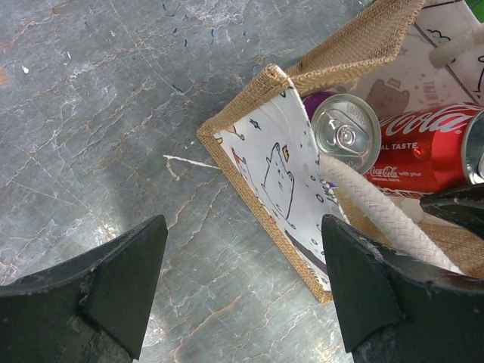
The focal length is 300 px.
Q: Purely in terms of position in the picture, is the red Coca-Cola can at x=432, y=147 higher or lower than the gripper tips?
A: Higher.
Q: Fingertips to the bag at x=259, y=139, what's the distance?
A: 2.3 in.
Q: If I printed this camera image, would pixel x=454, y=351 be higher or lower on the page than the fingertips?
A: Lower.
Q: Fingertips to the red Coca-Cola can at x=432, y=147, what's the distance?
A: 4.9 in.
